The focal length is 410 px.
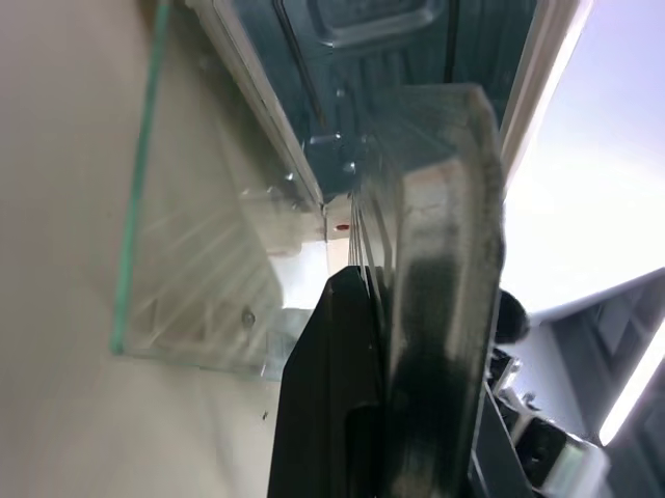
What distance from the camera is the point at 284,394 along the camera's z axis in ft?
0.209

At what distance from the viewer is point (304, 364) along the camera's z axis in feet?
0.216

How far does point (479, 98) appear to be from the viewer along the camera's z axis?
0.066 m

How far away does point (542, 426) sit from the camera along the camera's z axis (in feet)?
0.894

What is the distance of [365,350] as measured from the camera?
0.064 meters

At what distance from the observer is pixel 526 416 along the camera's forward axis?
0.921 ft

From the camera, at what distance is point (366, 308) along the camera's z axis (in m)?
0.072

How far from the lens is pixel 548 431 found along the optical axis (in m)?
0.271

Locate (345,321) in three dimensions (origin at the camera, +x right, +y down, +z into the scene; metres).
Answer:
(0.002, 0.012, 0.070)

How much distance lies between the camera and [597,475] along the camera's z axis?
254 mm
